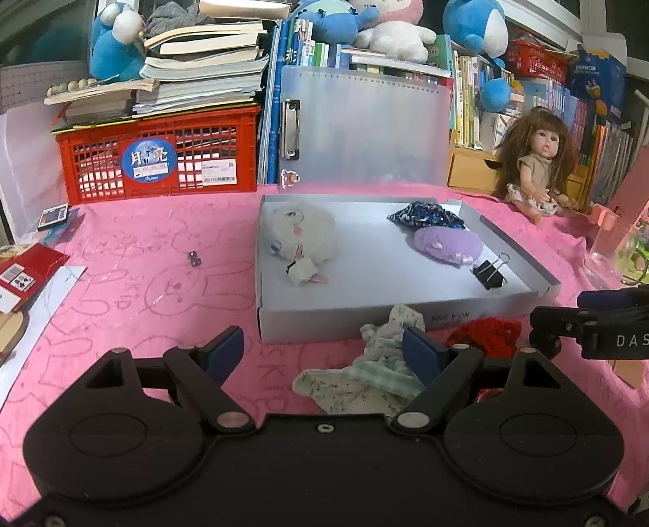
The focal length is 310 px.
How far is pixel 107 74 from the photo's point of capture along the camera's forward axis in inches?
14.26

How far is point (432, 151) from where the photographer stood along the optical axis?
20.93 inches

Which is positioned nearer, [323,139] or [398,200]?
[398,200]

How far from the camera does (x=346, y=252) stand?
33.5 centimetres

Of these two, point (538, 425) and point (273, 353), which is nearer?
point (538, 425)

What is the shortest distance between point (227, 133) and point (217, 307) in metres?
0.318

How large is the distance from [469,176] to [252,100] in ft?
1.482

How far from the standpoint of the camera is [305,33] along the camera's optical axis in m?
0.398

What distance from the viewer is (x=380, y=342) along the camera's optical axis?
17.1cm

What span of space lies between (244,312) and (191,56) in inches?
15.99

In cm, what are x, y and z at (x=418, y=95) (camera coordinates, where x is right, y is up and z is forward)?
(17.1, 30.4, 48.2)

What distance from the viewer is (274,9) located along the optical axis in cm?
37.9

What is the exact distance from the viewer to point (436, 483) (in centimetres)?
4.1

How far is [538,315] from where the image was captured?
0.582ft

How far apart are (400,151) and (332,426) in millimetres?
540

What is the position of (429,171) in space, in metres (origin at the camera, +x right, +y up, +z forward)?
(0.201, 0.176, 0.547)

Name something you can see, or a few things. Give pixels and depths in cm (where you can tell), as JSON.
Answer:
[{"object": "pale green patterned cloth", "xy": [368, 368]}, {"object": "grey tray", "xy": [353, 279], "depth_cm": 29.5}, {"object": "pink counter", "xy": [132, 285], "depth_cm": 26.1}]

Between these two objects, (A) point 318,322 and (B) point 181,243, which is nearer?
(A) point 318,322
